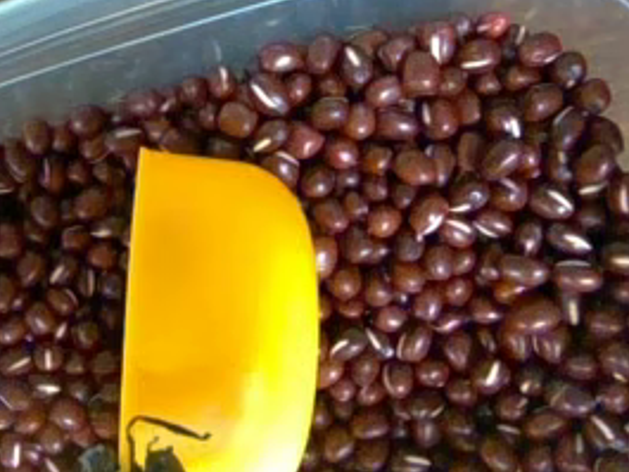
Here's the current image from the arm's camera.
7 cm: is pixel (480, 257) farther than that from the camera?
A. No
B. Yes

B.

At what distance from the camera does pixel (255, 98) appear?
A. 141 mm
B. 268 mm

A.

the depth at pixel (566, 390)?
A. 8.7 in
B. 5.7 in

B.

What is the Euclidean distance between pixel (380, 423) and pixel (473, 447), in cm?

1.7 cm

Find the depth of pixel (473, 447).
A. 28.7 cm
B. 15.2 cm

B.

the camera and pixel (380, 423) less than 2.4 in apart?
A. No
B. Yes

A.

